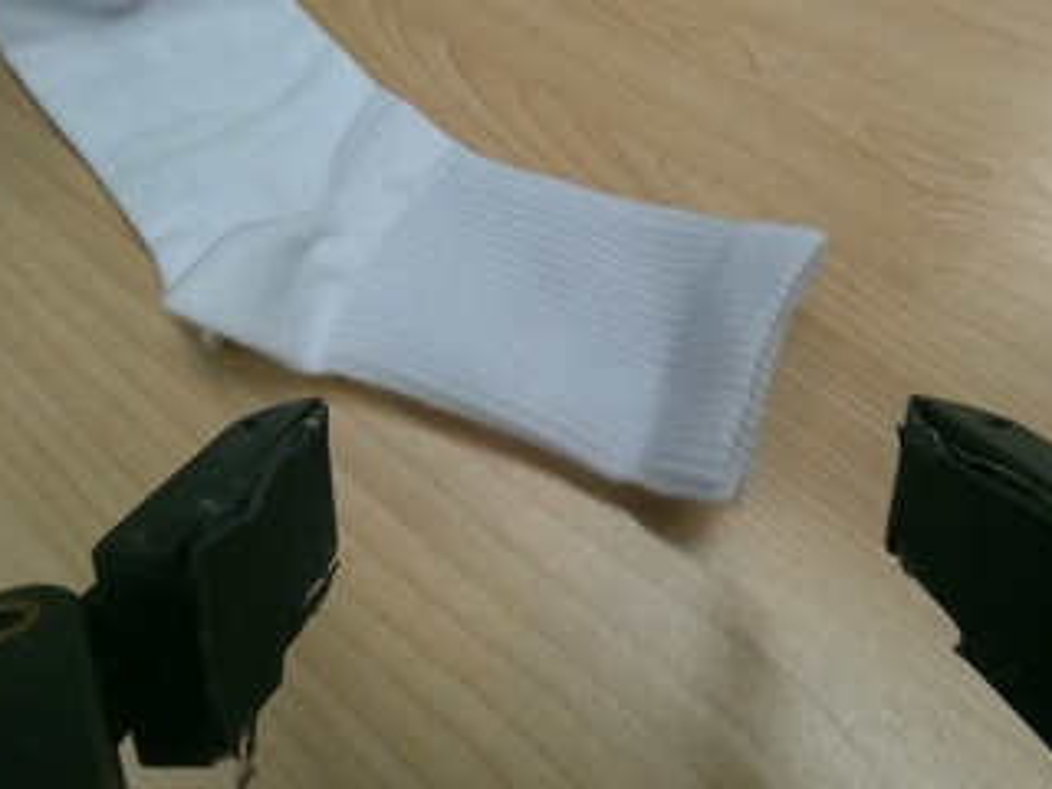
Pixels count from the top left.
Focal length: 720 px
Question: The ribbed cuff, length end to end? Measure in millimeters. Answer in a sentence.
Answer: It measures roughly 99 millimetres.

